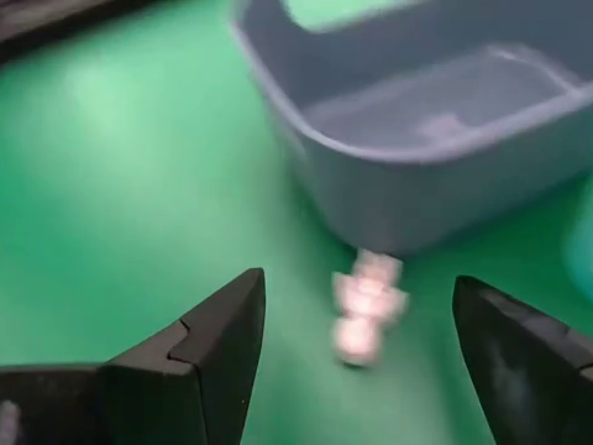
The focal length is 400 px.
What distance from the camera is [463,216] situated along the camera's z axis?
0.401ft

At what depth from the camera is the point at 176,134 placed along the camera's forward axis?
0.634ft

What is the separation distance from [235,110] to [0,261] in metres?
0.115

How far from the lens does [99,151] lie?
192 mm

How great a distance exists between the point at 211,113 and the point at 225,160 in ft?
0.113

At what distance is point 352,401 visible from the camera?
4.51 inches

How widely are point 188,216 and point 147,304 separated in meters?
0.038

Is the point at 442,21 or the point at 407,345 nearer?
the point at 407,345

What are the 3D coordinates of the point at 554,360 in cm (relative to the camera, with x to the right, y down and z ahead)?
(4.2, 2.2, 6.2)

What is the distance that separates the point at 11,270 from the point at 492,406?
16.9 centimetres

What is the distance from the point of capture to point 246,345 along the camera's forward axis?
8.8 cm

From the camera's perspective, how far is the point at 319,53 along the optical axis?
0.169 meters

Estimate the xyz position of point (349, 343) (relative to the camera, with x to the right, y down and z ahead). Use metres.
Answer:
(0.016, 0.037, 0.121)

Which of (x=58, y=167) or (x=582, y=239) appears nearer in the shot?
(x=582, y=239)

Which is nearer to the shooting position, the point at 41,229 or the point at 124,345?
the point at 124,345

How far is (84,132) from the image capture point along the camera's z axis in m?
0.202

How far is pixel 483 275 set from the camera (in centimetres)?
13.1

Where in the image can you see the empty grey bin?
(445, 136)
